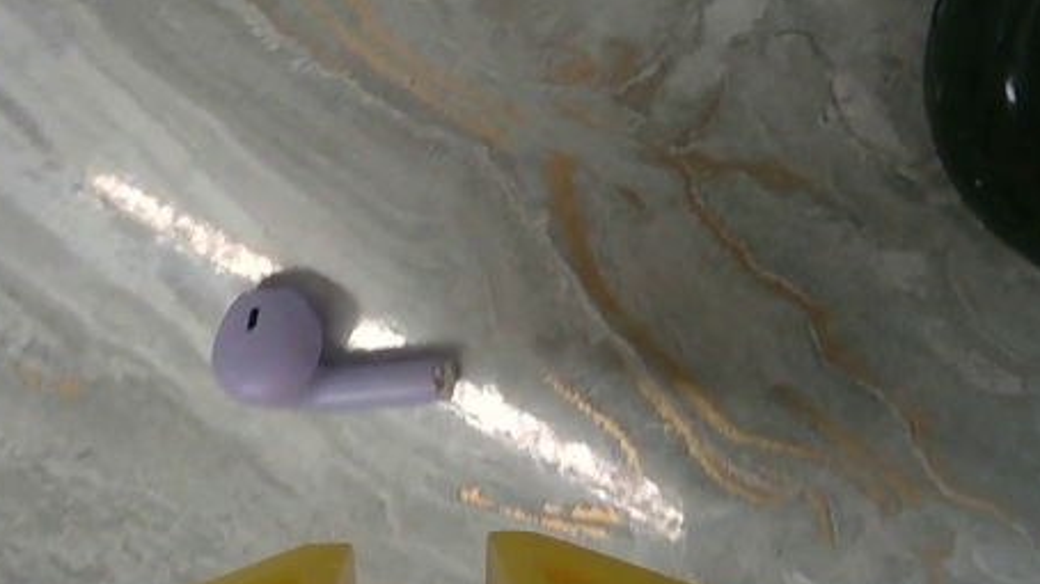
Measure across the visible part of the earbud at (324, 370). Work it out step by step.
True size: about 2.7 cm
Edge pixels: (223, 325), (403, 405)
Size in pixels = sqrt((403 - 223)^2 + (405 - 325)^2) = 197 px
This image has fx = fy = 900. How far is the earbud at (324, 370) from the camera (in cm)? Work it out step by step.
Depth = focal length * true size / size in pixels = 900 * 2.7 / 197 = 12.3 cm
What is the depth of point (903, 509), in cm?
11.1
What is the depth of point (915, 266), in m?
0.103
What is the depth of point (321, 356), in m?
0.129
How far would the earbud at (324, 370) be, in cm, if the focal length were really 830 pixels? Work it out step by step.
Depth = focal length * true size / size in pixels = 830 * 2.7 / 197 = 11.4 cm
